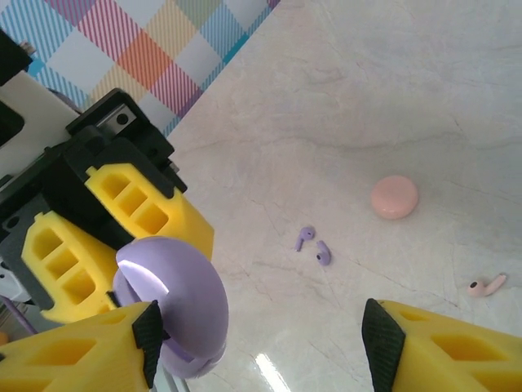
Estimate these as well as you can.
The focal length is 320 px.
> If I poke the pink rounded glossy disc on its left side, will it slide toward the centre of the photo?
no
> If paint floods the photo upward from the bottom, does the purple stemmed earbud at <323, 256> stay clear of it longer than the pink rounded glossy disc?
no
